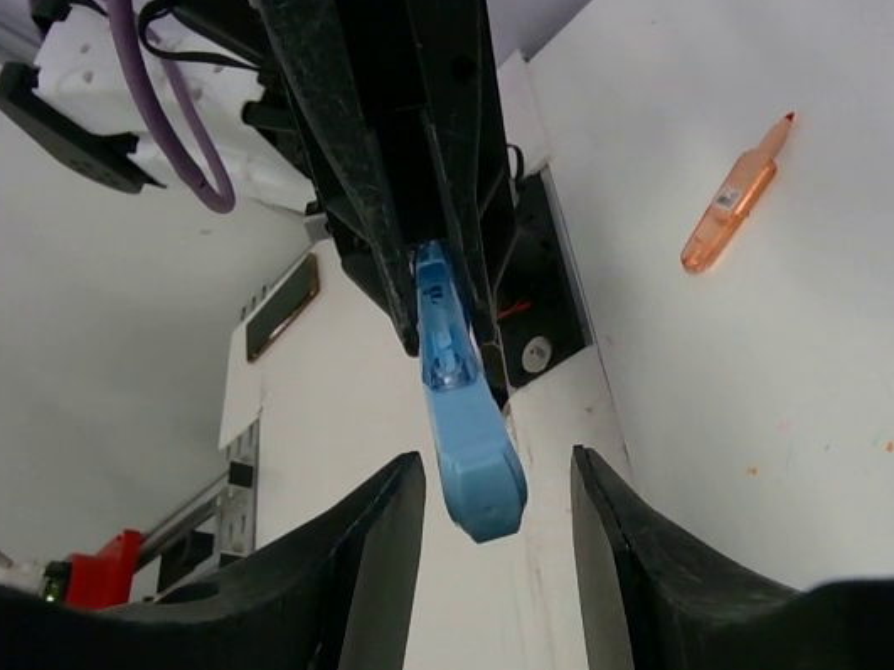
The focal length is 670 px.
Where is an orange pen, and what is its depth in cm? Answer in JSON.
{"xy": [750, 177], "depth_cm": 41.8}
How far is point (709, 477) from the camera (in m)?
0.39
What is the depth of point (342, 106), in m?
0.19
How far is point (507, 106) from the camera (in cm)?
66.8
